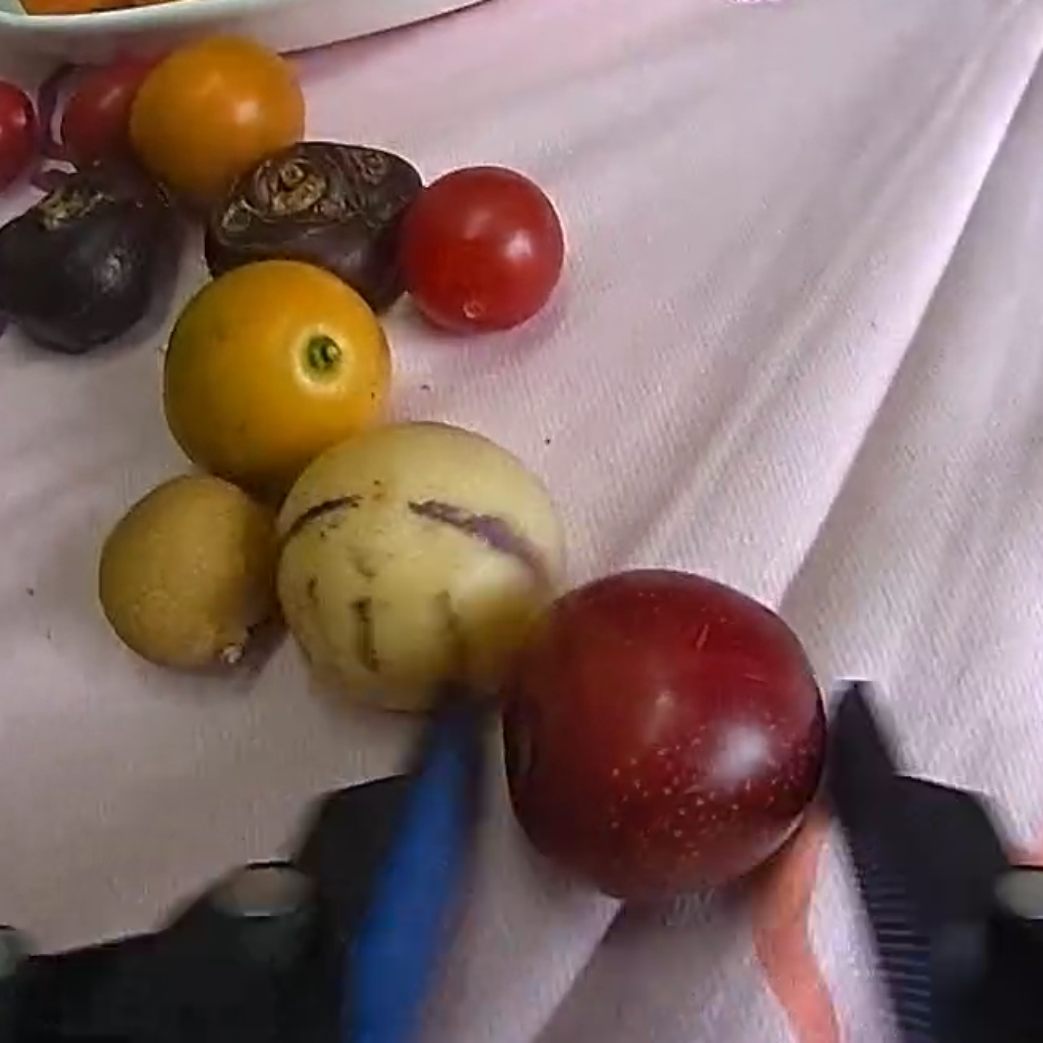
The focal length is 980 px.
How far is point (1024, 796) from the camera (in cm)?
12.3
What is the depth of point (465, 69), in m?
0.223
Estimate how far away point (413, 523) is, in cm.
11.6
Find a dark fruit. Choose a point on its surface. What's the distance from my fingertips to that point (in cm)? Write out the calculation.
Where the fingertips would meet: at (665, 732), depth ≈ 12.9 cm
Dark fruit: at (664, 723), depth ≈ 9.9 cm
Ahead = object depth − fingertip depth = 9.9 − 12.9 = -3.0 cm
Right of the fingertips ≈ 0.0 cm
Down from the fingertips ≈ -0.9 cm
Straight-line distance = √(ahead² + right² + down²) = √((-3.0)² + 0.0² + (-0.9)²) = 3.1 cm
